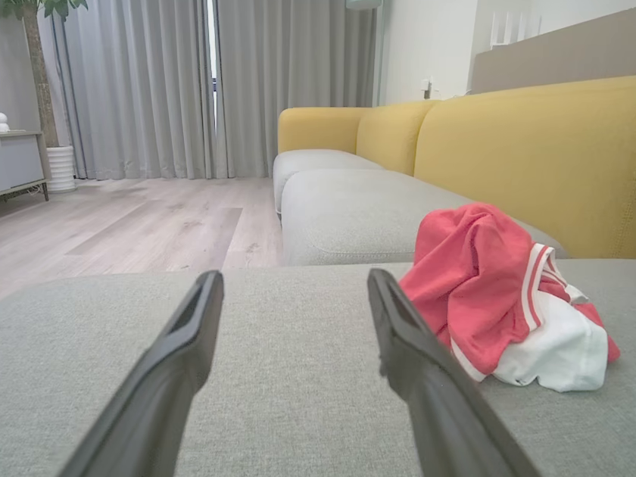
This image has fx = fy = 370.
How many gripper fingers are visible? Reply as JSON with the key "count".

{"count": 2}

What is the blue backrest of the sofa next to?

The backrest is yellow, not blue; it's beside a wall.

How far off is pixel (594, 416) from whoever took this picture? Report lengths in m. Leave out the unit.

0.26

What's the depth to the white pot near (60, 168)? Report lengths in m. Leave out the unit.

2.84

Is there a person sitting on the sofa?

No, nobody is sitting on the sofa.

